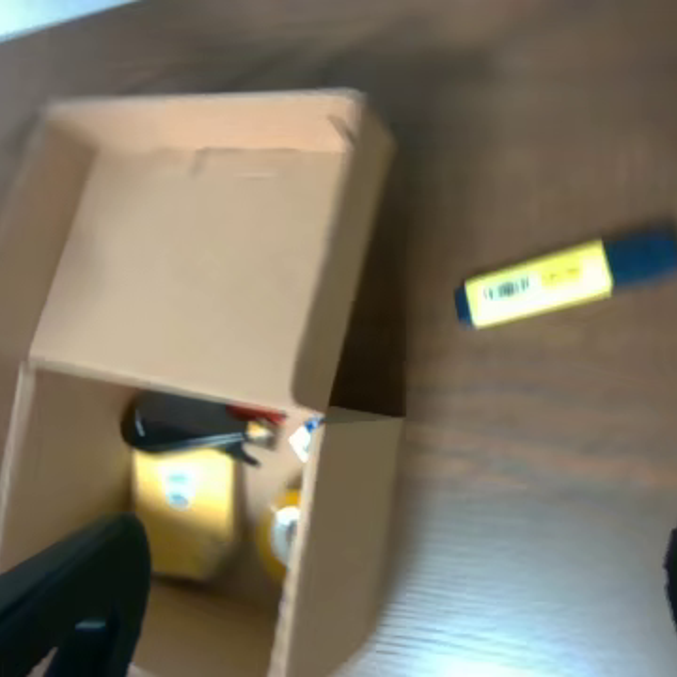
From the fingertips, the distance to the yellow highlighter at (576, 275) comes to 24.6cm.
The lateral offset of the box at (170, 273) from the gripper fingertips is 12.1cm left.
The forward offset of the box from the gripper's fingertips along the gripper's axis is 22.8cm.
